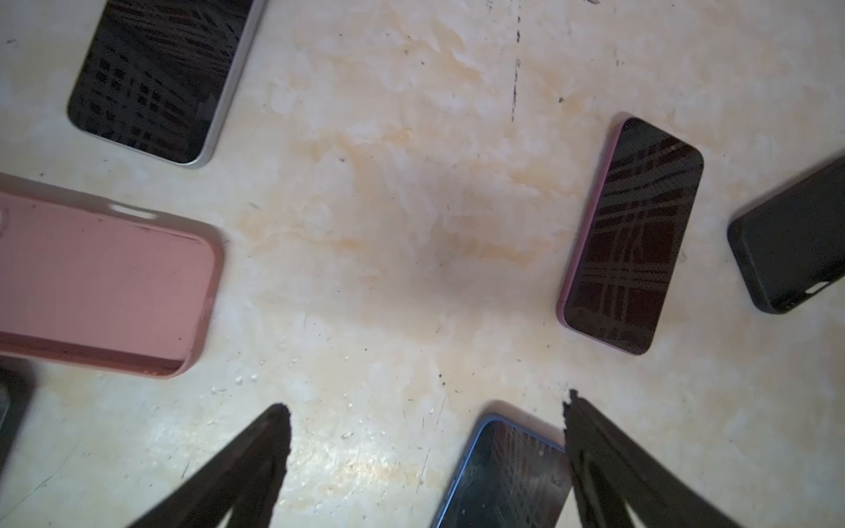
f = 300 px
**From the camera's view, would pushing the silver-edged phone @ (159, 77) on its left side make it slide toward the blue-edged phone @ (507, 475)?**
yes

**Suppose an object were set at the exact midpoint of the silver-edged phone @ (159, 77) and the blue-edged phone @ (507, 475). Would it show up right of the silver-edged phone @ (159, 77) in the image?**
yes

